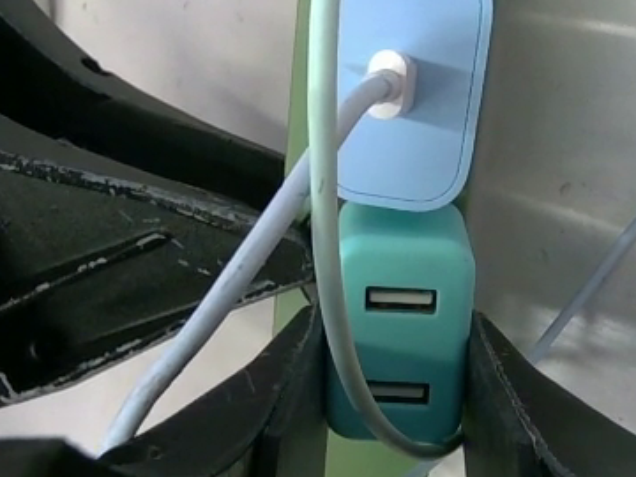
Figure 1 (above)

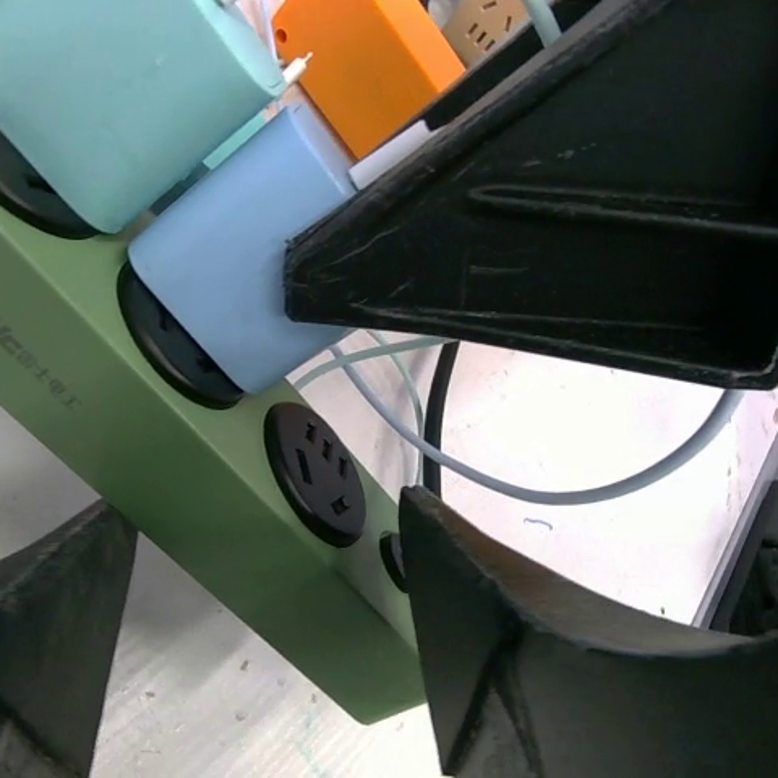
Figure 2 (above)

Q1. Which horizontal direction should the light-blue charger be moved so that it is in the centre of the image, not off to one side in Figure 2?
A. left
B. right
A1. B

